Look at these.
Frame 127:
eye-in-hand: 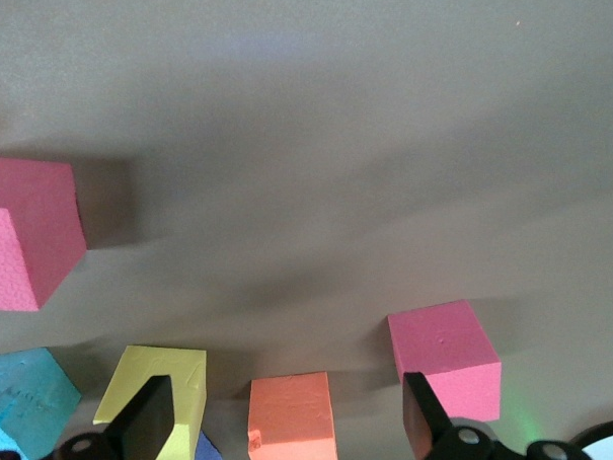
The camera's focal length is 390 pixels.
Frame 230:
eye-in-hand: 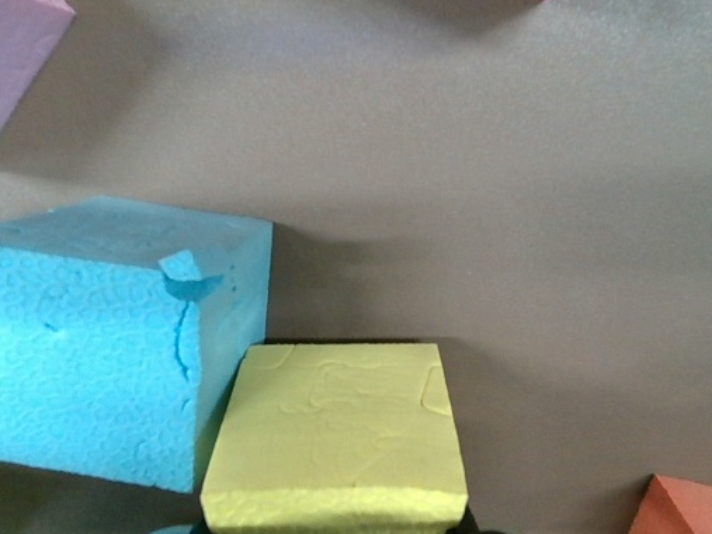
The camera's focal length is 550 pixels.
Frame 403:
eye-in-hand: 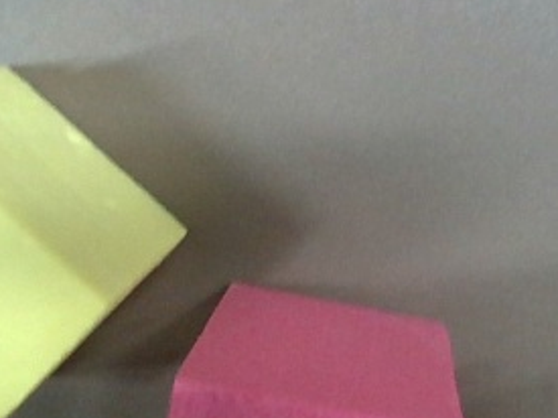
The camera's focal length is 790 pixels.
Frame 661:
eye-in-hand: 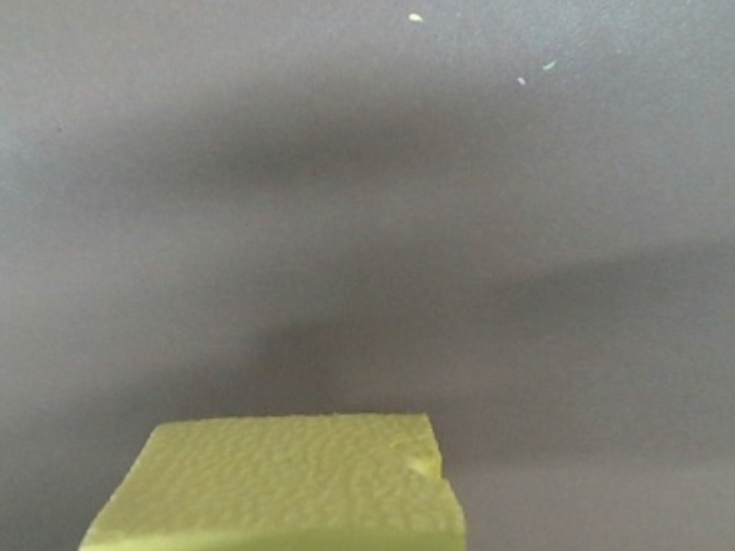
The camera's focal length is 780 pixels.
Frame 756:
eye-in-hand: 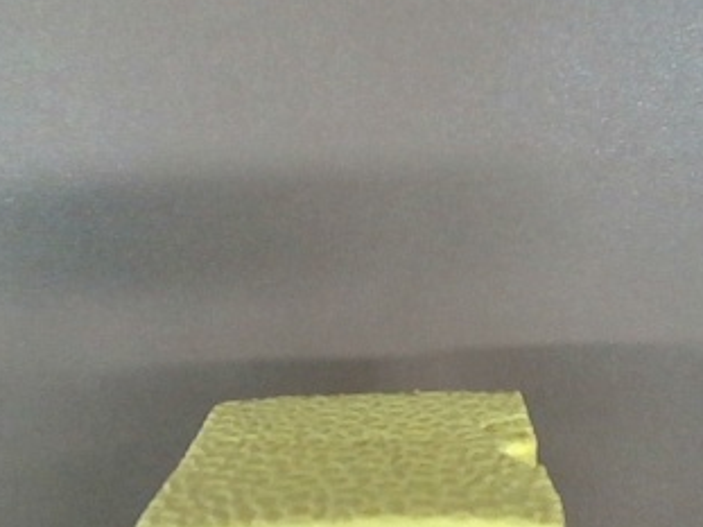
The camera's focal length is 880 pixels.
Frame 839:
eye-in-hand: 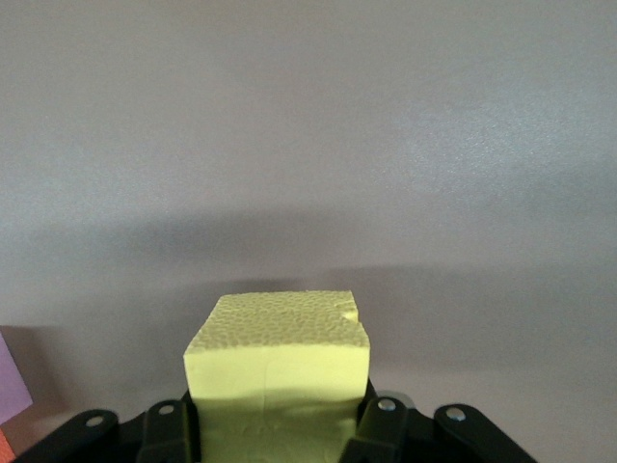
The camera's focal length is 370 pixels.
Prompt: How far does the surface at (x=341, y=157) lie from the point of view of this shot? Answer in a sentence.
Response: It's roughly 233 mm from the lens.

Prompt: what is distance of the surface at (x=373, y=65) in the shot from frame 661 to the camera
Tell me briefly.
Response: Approximately 232 mm.

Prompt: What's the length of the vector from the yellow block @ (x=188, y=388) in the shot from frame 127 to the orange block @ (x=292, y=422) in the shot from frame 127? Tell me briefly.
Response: Best guess: 78 mm.

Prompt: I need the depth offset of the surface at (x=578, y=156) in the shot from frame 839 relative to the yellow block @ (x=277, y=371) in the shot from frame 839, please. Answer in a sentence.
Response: The surface at (x=578, y=156) in the shot from frame 839 is farther by 107 mm.

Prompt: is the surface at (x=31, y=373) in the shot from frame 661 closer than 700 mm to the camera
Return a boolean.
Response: True

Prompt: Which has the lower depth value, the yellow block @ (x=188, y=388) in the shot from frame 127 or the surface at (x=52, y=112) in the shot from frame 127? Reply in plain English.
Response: Going with the surface at (x=52, y=112) in the shot from frame 127.

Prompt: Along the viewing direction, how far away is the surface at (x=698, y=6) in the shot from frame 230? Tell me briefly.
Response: 147 mm, roughly.

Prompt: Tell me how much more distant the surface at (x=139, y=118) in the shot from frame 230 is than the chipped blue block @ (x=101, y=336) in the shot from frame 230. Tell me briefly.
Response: About 48 mm further away.

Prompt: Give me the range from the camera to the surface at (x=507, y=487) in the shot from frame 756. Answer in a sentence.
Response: It's about 124 mm away.

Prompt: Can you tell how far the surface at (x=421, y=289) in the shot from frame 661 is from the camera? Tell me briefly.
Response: Depth: 248 mm.

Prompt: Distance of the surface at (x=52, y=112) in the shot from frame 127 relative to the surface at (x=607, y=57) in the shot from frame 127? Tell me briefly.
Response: approx 300 mm

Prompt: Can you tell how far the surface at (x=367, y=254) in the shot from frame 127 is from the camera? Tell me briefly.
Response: Somewhere near 264 mm.

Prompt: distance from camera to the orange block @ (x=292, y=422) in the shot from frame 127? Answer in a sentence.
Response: It's about 283 mm away.

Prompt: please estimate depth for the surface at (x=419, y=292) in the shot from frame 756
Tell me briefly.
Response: 227 mm.

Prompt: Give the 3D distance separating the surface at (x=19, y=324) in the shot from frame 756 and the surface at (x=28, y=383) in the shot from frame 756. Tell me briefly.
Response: Looks like 16 mm.

